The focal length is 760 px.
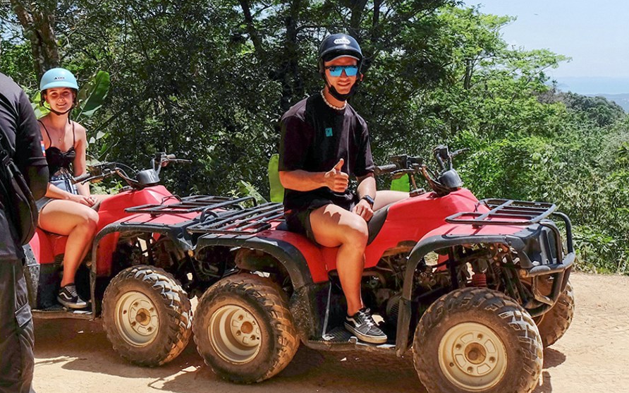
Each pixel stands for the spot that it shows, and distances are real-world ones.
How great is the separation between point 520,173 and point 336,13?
6806 millimetres

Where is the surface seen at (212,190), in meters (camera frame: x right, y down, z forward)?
(-2.13, -0.12, 16.02)

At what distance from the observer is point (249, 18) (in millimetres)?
18205

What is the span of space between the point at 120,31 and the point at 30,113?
551 inches

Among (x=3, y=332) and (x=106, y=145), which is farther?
(x=106, y=145)

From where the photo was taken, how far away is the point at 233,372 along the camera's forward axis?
5.20 meters

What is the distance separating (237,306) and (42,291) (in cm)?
184

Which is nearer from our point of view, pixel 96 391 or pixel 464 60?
pixel 96 391

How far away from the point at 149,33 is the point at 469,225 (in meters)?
12.3

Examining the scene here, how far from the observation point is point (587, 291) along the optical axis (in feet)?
23.8

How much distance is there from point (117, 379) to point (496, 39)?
96.5ft

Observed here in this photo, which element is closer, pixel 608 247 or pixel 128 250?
pixel 128 250

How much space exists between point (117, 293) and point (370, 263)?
1958 millimetres

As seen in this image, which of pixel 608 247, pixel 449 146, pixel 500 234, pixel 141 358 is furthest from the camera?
pixel 449 146

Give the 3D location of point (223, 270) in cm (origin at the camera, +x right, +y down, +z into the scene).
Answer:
(-71, 58, 594)

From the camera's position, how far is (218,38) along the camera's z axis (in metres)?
15.9

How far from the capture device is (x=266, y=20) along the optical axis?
18.3m

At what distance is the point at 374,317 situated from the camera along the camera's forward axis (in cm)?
546

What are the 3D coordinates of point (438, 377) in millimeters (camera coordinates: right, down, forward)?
(750, 1097, 4580)

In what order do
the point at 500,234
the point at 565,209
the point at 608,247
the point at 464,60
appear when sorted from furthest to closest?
the point at 464,60 > the point at 565,209 > the point at 608,247 > the point at 500,234

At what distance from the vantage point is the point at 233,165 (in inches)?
621

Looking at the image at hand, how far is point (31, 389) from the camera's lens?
3.29 m

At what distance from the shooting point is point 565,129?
35051 mm
